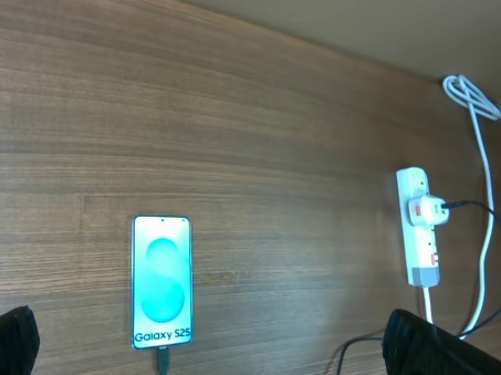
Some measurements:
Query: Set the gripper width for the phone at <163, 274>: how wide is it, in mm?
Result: 69 millimetres
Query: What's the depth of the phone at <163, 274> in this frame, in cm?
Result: 40.9 centimetres
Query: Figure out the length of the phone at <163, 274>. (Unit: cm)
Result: 14.4 centimetres
